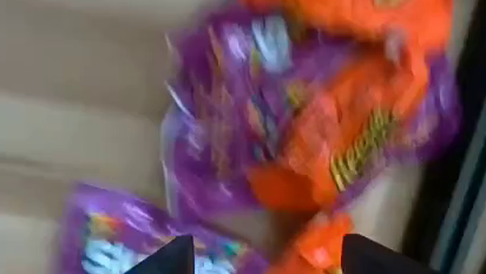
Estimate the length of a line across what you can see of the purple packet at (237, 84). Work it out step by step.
Real span ≈ 8.1 cm
Edge pixels: (168, 199), (279, 15)
Span in pixels = sqrt((279 - 168)^2 + (199 - 15)^2) = 215 px
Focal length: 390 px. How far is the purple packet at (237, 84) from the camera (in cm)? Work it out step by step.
Distance from the camera = focal length * real span / span in pixels = 390 * 8.1 / 215 = 14.7 cm
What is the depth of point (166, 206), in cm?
15.5
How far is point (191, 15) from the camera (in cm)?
14.0
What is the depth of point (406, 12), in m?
0.14
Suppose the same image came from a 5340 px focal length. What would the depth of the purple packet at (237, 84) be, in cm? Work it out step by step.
Distance from the camera = focal length * real span / span in pixels = 5340 * 8.1 / 215 = 201.2 cm
